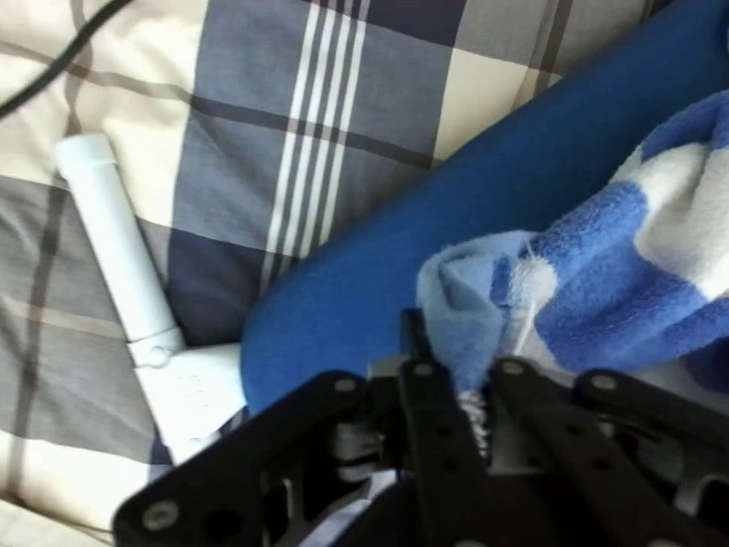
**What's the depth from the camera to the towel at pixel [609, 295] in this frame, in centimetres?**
20.8

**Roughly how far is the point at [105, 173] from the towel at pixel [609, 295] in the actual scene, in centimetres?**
28.4

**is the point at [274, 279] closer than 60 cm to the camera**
Yes

